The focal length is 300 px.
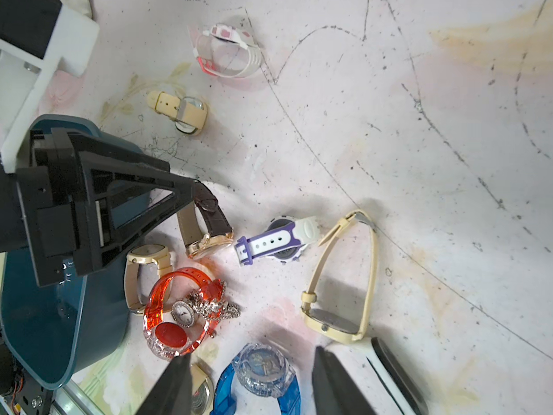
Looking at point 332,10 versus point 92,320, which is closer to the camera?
point 332,10

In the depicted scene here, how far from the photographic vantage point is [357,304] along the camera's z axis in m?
0.214

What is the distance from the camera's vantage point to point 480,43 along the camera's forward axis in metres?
0.189

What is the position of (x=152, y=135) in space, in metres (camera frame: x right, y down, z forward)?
(-0.136, -0.072, 0.312)

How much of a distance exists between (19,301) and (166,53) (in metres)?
0.318

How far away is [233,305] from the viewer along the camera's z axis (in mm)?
260

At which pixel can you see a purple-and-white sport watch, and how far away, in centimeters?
(272, 238), 20.3 centimeters

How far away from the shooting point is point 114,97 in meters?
0.344

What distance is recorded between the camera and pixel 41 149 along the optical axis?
161 millimetres

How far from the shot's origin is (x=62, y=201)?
0.152 metres

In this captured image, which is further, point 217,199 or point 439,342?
point 217,199

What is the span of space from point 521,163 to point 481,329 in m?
0.090

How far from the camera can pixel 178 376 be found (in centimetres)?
8.1

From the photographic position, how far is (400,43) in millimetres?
207

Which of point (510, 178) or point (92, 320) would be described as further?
point (92, 320)

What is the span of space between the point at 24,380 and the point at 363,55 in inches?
21.90

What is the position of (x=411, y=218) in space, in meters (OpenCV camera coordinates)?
(0.085, 0.006, 0.202)

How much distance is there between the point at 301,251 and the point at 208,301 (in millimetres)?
86
